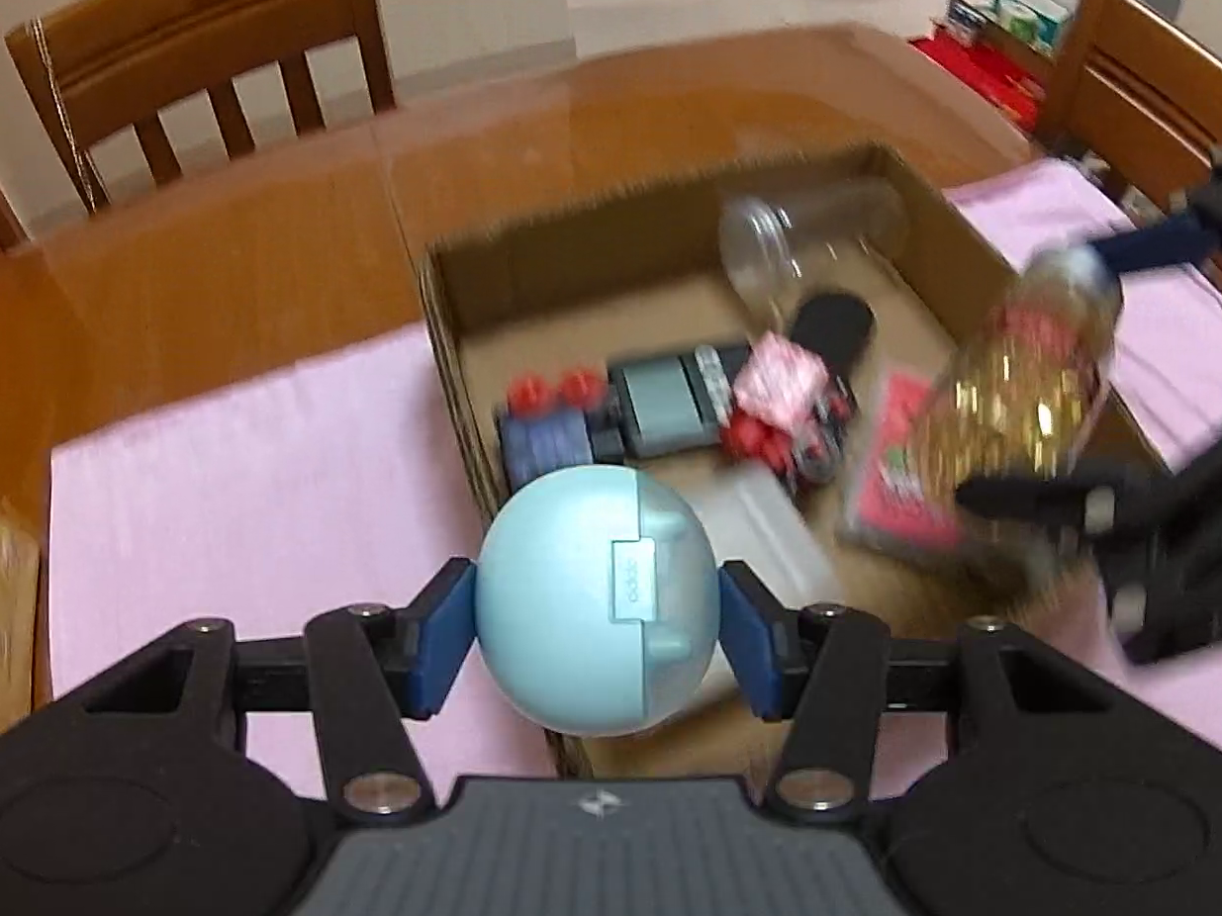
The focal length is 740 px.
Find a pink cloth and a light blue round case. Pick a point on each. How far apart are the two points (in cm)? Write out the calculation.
Pink cloth: pixel (260, 477), depth ≈ 33.0 cm
Light blue round case: pixel (599, 600), depth ≈ 13.1 cm
Difference in the image plane ≈ 16.3 cm
Depth difference = 33.0 − 13.1 = 19.9 cm
Distance = √(difference in the image plane² + depth difference²) = √(16.3² + 19.9²) = 25.7 cm
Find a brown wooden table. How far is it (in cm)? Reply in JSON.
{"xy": [212, 250], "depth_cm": 43.9}
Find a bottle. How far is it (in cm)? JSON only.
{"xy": [1022, 389], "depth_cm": 17.3}
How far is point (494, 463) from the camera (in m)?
0.313
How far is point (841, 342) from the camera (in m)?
0.336
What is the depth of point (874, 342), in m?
0.355
